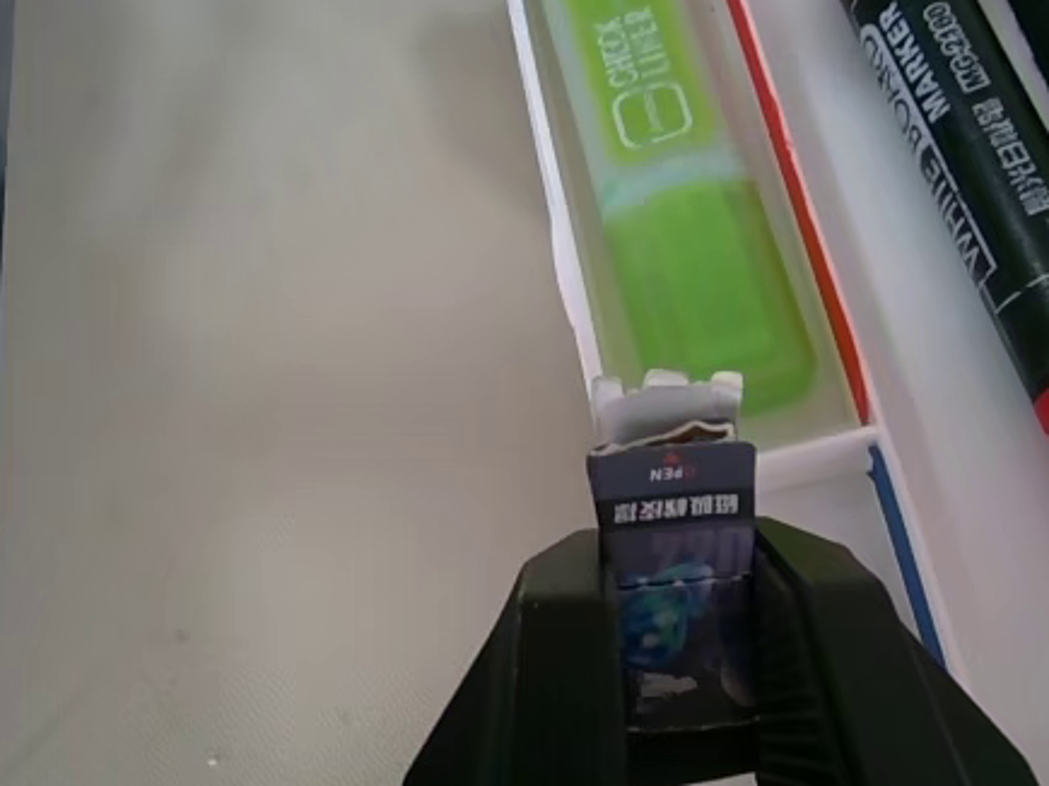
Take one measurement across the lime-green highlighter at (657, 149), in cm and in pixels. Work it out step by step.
True size ≈ 2.3 cm
Endpoints: (590, 172), (727, 126)
Size in the image = √((727 − 590)² + (172 − 126)²) = 145 px
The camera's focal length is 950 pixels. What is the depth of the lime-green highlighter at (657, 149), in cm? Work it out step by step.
Distance from the camera = focal length × true size ÷ size in the image = 950 × 2.3 ÷ 145 = 15.1 cm
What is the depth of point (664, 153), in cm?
14.8
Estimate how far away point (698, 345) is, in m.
0.140
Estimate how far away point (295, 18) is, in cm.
19.6
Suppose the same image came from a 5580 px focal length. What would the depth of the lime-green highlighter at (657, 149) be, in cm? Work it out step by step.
Distance from the camera = focal length × true size ÷ size in the image = 5580 × 2.3 ÷ 145 = 88.5 cm
